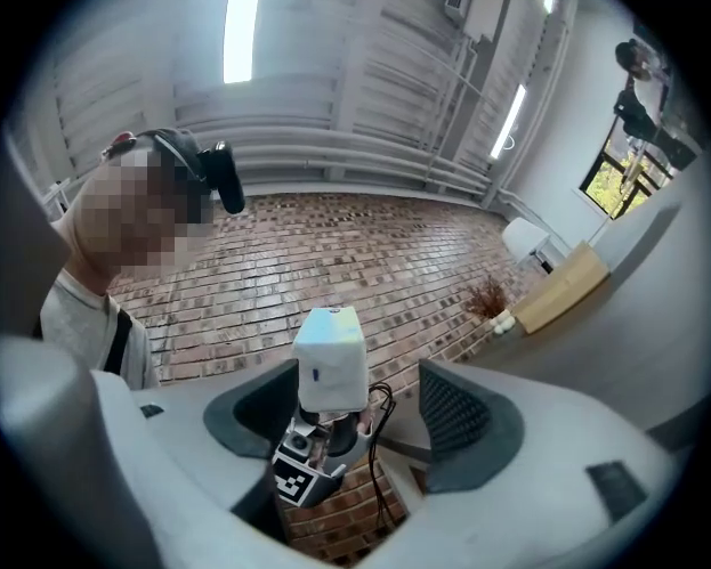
Operator: How far is it from the surface at [260, 331] over to the spot at [330, 356]?
Robot: 0.542 m
Operator: camera-to-surface at [489, 160] minus camera-to-spot at [330, 356]?
Robot: 2.067 m
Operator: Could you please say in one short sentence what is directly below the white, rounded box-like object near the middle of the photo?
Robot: A second gripper with a black-and-white square marker is directly below it.
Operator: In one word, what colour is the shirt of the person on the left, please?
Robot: White
Operator: Is the surface at [244, 400] out past 0.1 m from the camera? True or false?
Robot: false
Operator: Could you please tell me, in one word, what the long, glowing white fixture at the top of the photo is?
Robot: Light
Operator: Report the depth value at the surface at [226, 294].
Robot: 0.629 m
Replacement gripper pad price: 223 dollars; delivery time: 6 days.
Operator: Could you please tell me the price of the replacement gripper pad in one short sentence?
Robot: The replacement gripper pad costs 223 dollars.
